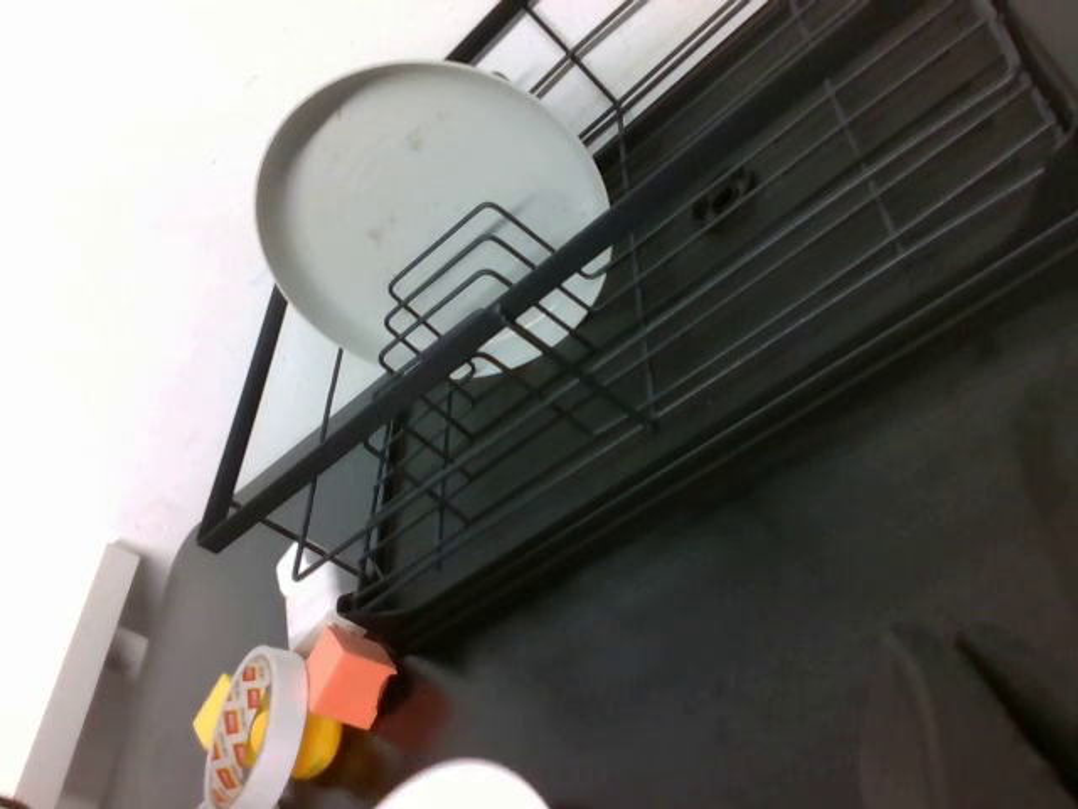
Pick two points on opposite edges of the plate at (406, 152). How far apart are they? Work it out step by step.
True size: about 17.4 cm
Edge pixels: (284, 291), (530, 97)
Size in the image = sqrt((530 - 284)^2 + (291 - 97)^2) = 313 px
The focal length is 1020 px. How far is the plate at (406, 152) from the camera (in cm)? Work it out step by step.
Distance = focal length * true size / size in the image = 1020 * 17.4 / 313 = 56.7 cm
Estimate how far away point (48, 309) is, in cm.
76.4
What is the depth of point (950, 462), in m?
0.364
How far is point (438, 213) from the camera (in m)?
0.544
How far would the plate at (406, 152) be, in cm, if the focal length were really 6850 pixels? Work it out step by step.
Distance = focal length * true size / size in the image = 6850 * 17.4 / 313 = 380.8 cm
